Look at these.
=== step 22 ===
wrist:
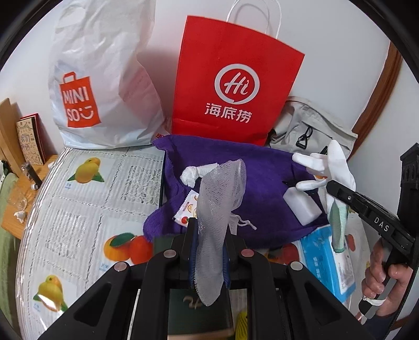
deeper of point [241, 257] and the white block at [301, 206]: The white block at [301, 206].
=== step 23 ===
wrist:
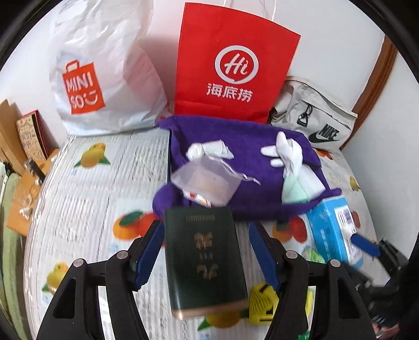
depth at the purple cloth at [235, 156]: 31.1 cm.
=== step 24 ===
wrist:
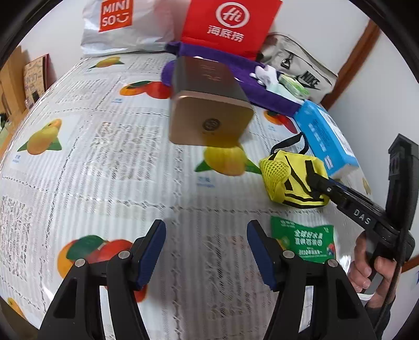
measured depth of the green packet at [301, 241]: 15.1 cm.
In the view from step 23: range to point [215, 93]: 30.0 cm.
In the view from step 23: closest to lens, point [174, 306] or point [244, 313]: Point [174, 306].
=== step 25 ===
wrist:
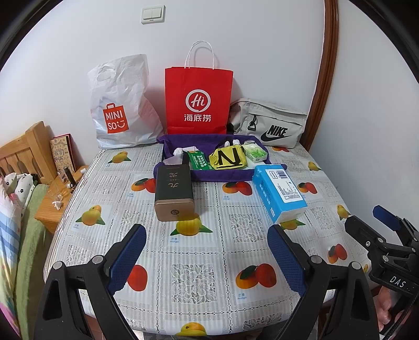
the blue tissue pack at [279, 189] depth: 35.9 cm.
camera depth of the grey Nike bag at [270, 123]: 56.2 cm.
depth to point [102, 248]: 26.4 cm.
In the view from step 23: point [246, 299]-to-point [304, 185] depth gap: 14.9 cm.
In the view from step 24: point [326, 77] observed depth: 37.6 cm.
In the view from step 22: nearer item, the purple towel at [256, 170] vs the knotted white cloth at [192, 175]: The knotted white cloth.
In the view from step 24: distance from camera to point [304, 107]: 25.9 cm.
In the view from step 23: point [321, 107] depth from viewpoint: 31.2 cm.
